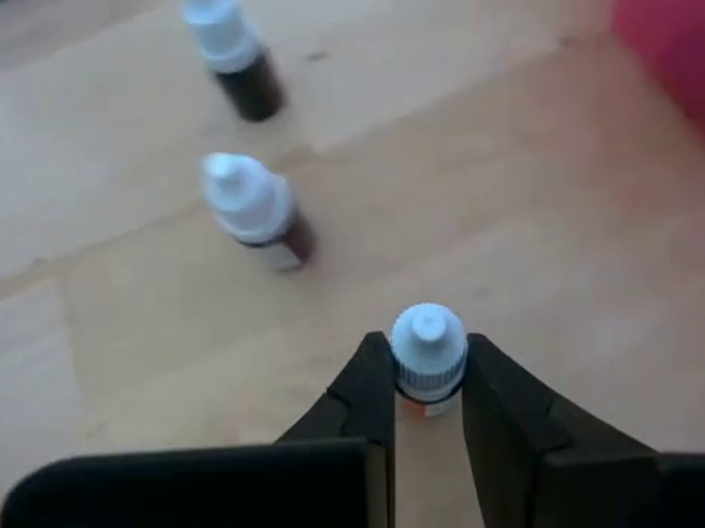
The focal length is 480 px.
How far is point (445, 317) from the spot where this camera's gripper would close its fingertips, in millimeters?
23

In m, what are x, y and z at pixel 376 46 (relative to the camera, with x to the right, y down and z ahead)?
(0.009, -0.076, 0.166)

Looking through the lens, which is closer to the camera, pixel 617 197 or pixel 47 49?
pixel 617 197

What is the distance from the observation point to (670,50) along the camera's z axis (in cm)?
13.3

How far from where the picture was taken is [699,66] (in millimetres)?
126

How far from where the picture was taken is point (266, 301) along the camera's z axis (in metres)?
0.14

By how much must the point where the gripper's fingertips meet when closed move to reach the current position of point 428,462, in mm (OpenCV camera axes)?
(2, 31, 13)

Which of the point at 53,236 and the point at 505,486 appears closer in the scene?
the point at 505,486

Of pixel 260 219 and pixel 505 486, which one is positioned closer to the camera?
pixel 505 486

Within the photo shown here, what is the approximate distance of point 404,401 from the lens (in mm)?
72

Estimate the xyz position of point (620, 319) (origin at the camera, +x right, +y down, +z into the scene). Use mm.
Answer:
(72, 15, 122)

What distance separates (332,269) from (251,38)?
7.1 cm

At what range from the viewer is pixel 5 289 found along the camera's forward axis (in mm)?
163

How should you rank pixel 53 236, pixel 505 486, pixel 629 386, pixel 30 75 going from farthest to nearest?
pixel 30 75 → pixel 53 236 → pixel 629 386 → pixel 505 486

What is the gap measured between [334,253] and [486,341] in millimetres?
60

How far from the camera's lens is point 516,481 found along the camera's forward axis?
0.06m

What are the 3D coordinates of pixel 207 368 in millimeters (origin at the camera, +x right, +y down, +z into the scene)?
(-42, 31, 141)

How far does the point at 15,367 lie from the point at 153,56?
0.389 ft

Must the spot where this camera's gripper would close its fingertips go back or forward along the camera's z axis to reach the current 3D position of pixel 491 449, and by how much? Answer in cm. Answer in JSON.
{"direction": "back", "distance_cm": 3.6}

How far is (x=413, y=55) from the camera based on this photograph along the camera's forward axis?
162 mm

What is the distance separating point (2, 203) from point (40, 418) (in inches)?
3.14

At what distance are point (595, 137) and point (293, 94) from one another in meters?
0.10

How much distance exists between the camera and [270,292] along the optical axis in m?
0.14

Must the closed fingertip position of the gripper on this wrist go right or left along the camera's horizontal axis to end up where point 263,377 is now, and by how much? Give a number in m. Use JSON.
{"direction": "left", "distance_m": 0.043}

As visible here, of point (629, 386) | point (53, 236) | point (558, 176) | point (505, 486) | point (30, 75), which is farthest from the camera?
point (30, 75)

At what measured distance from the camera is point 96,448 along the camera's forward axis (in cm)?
14.0

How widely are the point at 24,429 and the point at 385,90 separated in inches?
6.02
